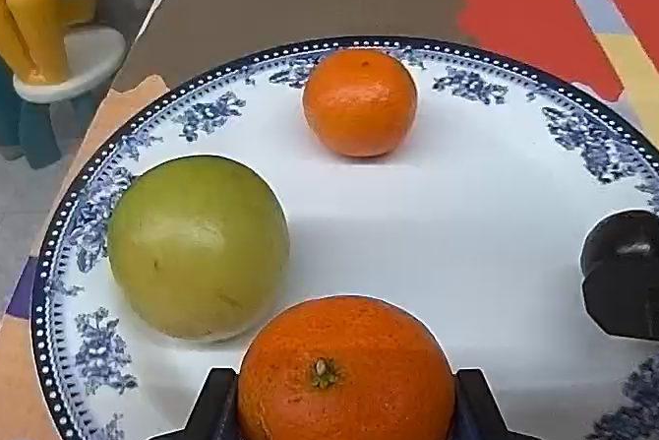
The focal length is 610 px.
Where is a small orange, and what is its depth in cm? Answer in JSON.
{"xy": [342, 386], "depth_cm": 9.7}
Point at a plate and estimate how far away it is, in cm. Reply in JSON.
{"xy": [468, 225], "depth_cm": 19.5}
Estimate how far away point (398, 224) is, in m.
0.195
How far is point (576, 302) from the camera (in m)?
0.172
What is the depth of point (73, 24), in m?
1.145
